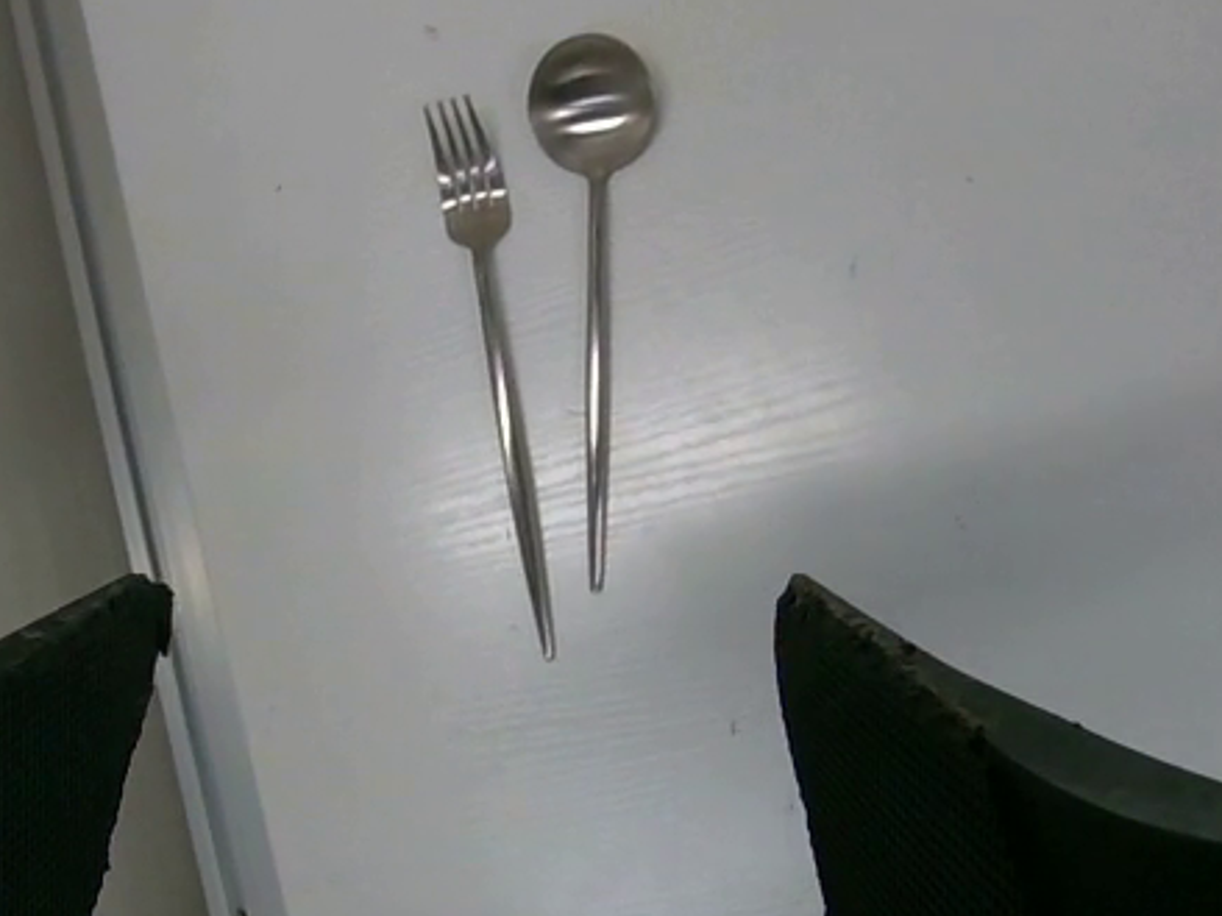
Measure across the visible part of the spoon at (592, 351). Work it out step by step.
Actual size ~ 21.1 cm
Opposite edges: (592, 34), (592, 591)
Size in the image = 591 - 34 = 557 px
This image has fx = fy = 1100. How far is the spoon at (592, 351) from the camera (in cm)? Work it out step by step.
Depth = focal length * actual size / size in the image = 1100 * 21.1 / 557 = 41.7 cm
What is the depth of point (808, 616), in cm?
13.2
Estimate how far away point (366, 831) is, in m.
0.452
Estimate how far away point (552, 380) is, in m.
0.431
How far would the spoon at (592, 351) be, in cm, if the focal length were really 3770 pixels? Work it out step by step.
Depth = focal length * actual size / size in the image = 3770 * 21.1 / 557 = 142.8 cm
